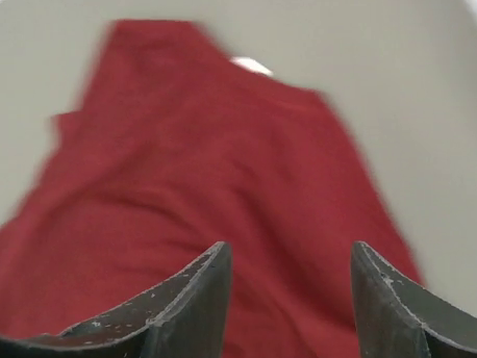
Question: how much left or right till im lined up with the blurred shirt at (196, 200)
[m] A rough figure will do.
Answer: Left by 0.09 m.

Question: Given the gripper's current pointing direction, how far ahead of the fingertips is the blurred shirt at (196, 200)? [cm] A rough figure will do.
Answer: 16 cm.

